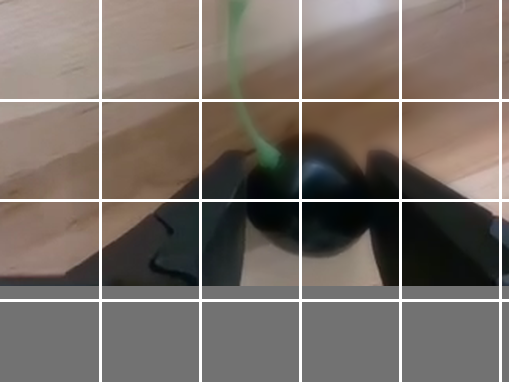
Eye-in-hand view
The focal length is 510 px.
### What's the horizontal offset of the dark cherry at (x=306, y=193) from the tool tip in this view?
Left 3 mm.

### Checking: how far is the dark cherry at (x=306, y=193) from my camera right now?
Around 99 mm.

